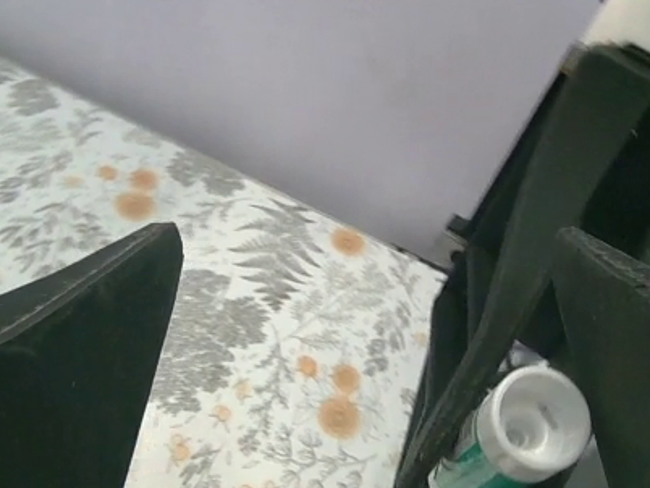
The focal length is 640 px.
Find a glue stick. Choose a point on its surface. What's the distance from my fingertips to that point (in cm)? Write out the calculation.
Where the fingertips would meet: at (364, 241), depth ≈ 14.9 cm
Glue stick: at (529, 432), depth ≈ 12.4 cm
Forward = object depth − fingertip depth = 12.4 − 14.9 = -2.5 cm
Right of the fingertips ≈ 3.3 cm
Down from the fingertips ≈ 3.5 cm
Distance = √(forward² + right² + down²) = √((-2.5)² + 3.3² + 3.5²) = 5.4 cm
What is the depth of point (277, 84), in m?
0.72
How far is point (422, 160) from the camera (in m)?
0.72
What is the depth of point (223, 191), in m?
0.73
